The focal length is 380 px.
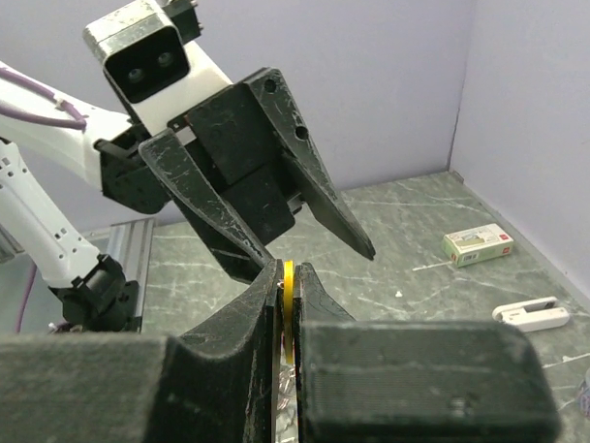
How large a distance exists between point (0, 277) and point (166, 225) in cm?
32.5

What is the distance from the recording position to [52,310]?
68.2 centimetres

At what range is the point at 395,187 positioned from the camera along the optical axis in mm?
891

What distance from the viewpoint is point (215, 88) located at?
231 mm

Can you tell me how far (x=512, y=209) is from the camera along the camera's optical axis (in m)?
0.765

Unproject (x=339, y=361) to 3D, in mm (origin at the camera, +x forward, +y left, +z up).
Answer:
(33, -4, -12)

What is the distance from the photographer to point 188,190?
210mm

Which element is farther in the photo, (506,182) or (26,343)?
(506,182)

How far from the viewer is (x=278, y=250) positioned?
757 millimetres

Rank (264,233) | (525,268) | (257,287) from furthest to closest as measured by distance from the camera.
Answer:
(525,268) → (264,233) → (257,287)

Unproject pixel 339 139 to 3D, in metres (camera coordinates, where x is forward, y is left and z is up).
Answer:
(0.843, -0.099, 0.182)

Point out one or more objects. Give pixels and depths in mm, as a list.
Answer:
- small box [479, 245]: 668 mm
- yellow-orange key [288, 300]: 100 mm
- white clip [531, 314]: 559 mm

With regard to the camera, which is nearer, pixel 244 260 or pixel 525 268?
pixel 244 260

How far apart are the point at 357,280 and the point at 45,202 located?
19.07 inches

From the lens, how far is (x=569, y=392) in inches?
19.42

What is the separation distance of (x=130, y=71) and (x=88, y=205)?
2.360 ft

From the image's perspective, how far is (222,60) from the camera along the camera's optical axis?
2.275 feet

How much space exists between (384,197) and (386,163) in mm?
98
